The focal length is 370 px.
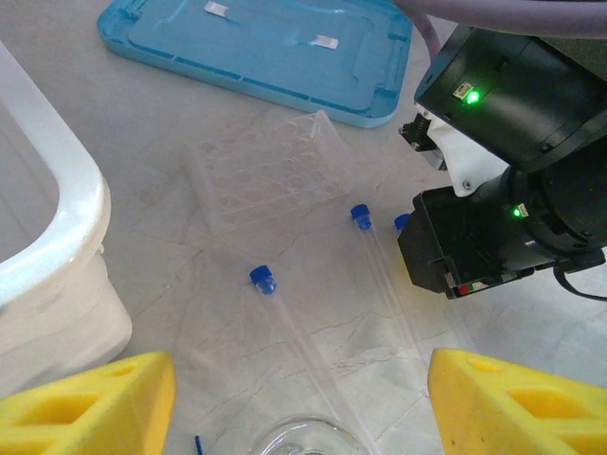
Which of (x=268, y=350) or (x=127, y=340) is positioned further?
(x=268, y=350)

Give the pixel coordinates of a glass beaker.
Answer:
[303, 438]

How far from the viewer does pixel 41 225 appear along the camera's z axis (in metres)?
0.29

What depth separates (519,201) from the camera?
18.8 centimetres

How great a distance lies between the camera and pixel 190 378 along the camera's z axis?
252 millimetres

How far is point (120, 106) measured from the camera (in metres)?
0.36

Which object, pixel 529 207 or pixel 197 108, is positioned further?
pixel 197 108

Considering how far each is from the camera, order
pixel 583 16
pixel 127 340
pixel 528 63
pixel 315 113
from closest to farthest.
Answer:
pixel 583 16 < pixel 528 63 < pixel 127 340 < pixel 315 113

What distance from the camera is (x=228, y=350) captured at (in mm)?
265

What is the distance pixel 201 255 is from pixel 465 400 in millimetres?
249

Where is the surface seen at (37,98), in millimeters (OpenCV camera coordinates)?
(-95, -48, 134)

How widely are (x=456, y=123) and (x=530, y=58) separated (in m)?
0.03

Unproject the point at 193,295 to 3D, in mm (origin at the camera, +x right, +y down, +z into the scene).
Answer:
(-79, 50, 281)

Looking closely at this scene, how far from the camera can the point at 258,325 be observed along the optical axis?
0.908ft

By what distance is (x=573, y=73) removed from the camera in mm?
132

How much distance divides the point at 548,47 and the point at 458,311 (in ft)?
0.73

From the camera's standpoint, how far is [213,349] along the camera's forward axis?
0.866 feet

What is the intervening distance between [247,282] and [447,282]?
146 mm
